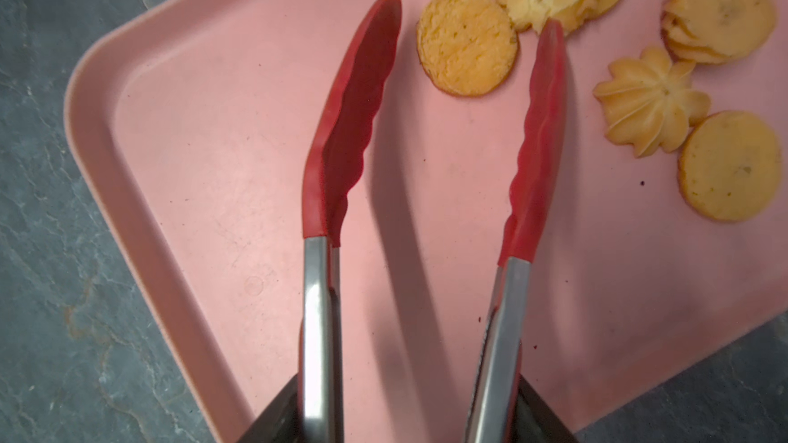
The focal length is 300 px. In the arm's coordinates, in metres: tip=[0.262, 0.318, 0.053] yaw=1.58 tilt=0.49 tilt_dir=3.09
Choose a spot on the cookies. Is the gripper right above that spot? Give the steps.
Cookies: at (467, 42)
Spot straight below the gripper: (407, 350)
Gap right in the image ≈ 0.023 m
Gap up in the image ≈ 0.123 m
Image right, in the arm's axes = (cos(yaw), sin(yaw)) = (cos(1.58), sin(1.58)) = (-0.009, 1.000)
Image up, in the arm's axes = (-sin(yaw), cos(yaw)) = (-1.000, -0.009)
Move = gap right · image right + gap up · image up = 0.023 · (-0.009, 1.000) + 0.123 · (-1.000, -0.009) = (-0.123, 0.022) m
Goal = tip + move = (0.262, 0.318) + (-0.123, 0.022) = (0.139, 0.340) m
Distance to move = √((-0.123)² + 0.022²) = 0.125 m
Lined up (within 0.02 m)? 0.125 ≥ 0.02, so no
